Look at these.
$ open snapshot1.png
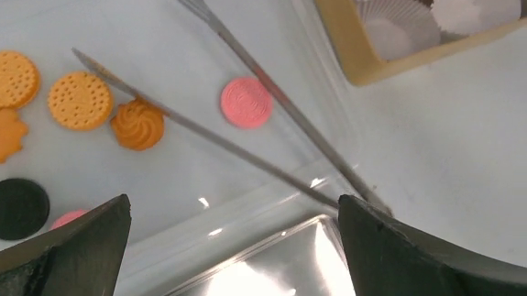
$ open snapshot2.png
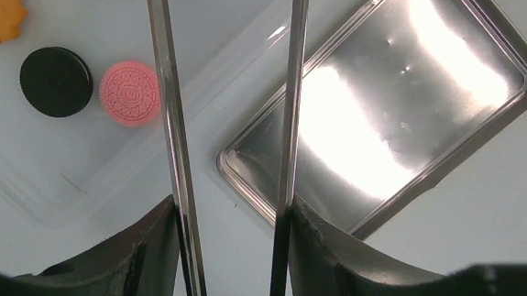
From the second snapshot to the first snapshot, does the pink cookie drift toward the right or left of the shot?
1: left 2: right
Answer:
2
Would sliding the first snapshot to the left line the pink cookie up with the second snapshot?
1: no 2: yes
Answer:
2
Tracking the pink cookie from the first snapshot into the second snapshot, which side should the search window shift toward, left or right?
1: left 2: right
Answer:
1
